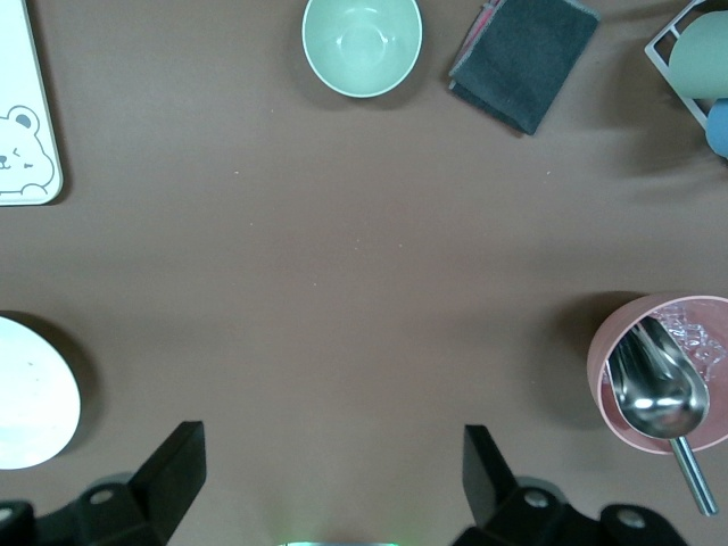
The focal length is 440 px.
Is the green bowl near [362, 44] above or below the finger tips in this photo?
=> above
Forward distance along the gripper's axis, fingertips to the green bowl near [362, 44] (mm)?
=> 336mm
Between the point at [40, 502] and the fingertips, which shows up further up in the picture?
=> the fingertips
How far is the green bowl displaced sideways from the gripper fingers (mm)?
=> right 9mm
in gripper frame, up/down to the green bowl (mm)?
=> up 268mm
